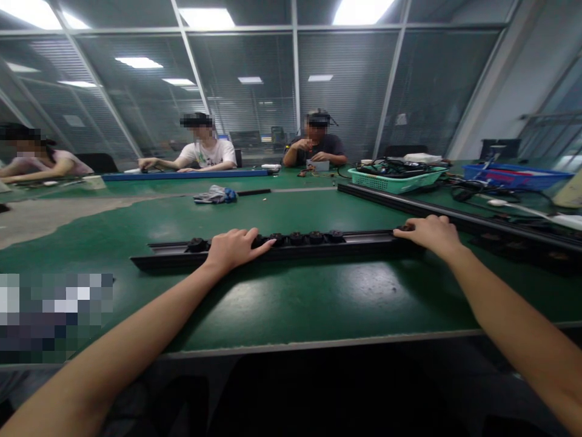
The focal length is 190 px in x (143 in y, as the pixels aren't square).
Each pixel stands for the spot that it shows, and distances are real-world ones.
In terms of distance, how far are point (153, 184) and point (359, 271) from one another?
1497mm

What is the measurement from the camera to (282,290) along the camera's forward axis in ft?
1.104

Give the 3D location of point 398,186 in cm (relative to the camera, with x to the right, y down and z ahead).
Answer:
(44.8, -17.5, 77.3)

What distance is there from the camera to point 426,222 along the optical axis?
347mm

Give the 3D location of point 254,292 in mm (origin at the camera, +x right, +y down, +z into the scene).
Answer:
(-65, 175, 332)

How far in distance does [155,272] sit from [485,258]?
72.8 cm

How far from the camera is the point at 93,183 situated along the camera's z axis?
44.37 inches

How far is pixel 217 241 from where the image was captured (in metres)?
0.369

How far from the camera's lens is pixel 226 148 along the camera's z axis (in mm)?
1713

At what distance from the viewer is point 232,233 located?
1.248 feet

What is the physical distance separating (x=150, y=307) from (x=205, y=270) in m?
0.094

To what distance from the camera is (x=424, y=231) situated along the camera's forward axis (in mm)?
332

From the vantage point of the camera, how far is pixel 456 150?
8.654 feet

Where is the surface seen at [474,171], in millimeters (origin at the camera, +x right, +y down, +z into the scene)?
(936, -314, 933)

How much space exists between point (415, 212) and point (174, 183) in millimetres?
1445

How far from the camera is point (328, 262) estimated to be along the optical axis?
0.387m
